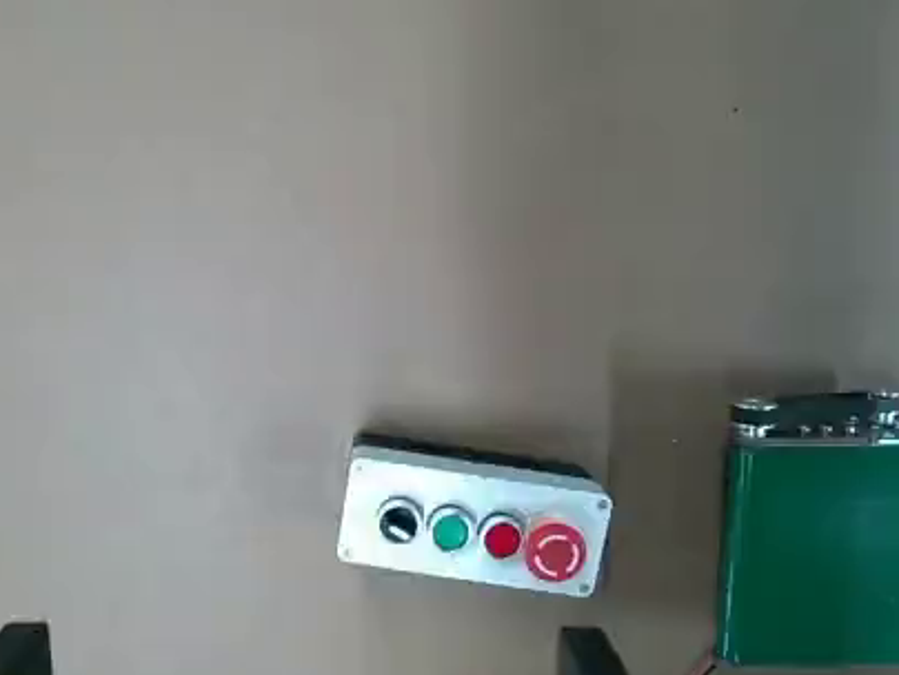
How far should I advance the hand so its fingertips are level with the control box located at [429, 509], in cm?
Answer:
38.9 centimeters
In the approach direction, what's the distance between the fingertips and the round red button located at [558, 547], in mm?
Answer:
371 millimeters
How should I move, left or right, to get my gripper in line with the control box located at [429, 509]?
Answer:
right
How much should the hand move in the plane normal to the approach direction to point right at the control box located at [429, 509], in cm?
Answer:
right by 4.8 centimeters and down by 9.4 centimeters
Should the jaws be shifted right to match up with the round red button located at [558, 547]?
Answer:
yep
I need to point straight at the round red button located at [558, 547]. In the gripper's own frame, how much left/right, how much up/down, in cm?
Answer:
right by 12.8 centimeters and down by 11.3 centimeters
